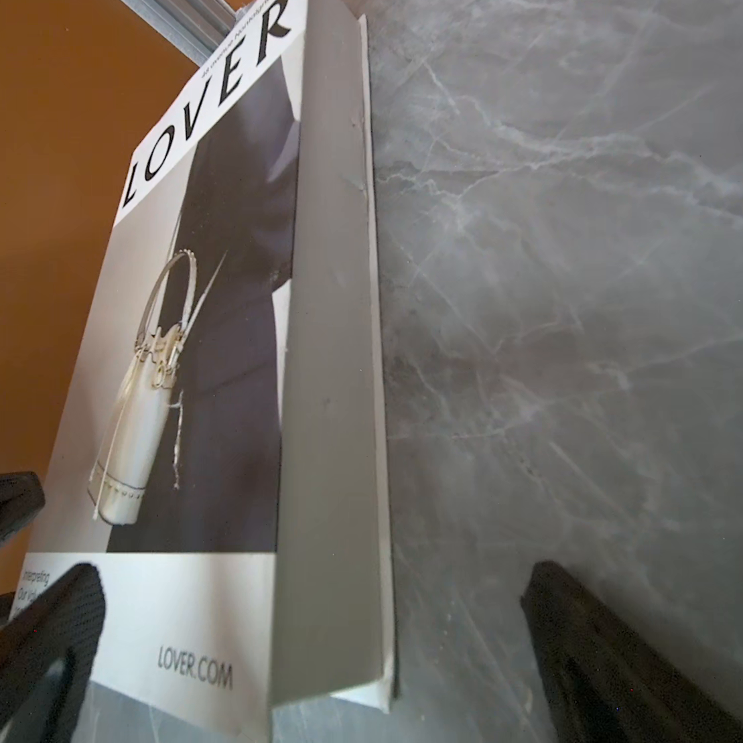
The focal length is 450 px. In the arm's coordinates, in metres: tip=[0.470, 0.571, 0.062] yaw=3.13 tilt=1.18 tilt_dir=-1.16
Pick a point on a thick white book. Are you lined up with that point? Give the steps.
Thick white book: pixel (218, 470)
Where the gripper would land if lowered vertically: (412, 591)
Gap right in the image ≈ -0.029 m
Gap up in the image ≈ 0.027 m
Image right, in the arm's axes = (cos(yaw), sin(yaw)) = (cos(3.13), sin(3.13)) = (-1.000, 0.012)
Image up, in the arm's axes = (-sin(yaw), cos(yaw)) = (-0.012, -1.000)
Move = gap right × image right + gap up × image up = -0.029 × (-1.000, 0.012) + 0.027 × (-0.012, -1.000) = (0.029, -0.027) m
Target = tip + move = (0.470, 0.571) + (0.029, -0.027) = (0.499, 0.544) m
Length of the move = √(0.029² + (-0.027)²) = 0.040 m
Lined up (within 0.02 m)? 0.040 ≥ 0.02, so no
